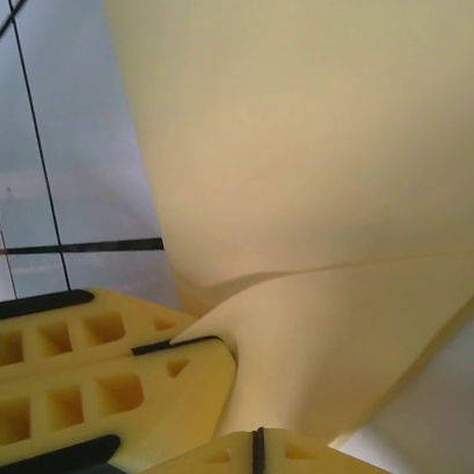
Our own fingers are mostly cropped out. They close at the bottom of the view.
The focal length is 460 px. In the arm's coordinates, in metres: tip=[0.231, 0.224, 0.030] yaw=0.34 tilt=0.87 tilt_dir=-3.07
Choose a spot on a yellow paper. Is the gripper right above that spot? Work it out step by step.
Yellow paper: pixel (332, 145)
Going straight down, the gripper lands at: (316, 423)
Error right in the image: about 0.001 m
Error up in the image: about 0.060 m
Image right, in the arm's axes = (cos(yaw), sin(yaw)) = (cos(0.34), sin(0.34)) = (0.943, 0.333)
Image up, in the arm's axes = (-sin(yaw), cos(yaw)) = (-0.333, 0.943)
Move = error right * image right + error up * image up = 0.001 * (0.943, 0.333) + 0.060 * (-0.333, 0.943) = (-0.019, 0.057) m
Target = tip + move = (0.231, 0.224) + (-0.019, 0.057) = (0.212, 0.281) m
Length of the move = sqrt((-0.019)^2 + 0.057^2) = 0.060 m
Lined up (within 0.02 m)? 0.060 >= 0.02, so no
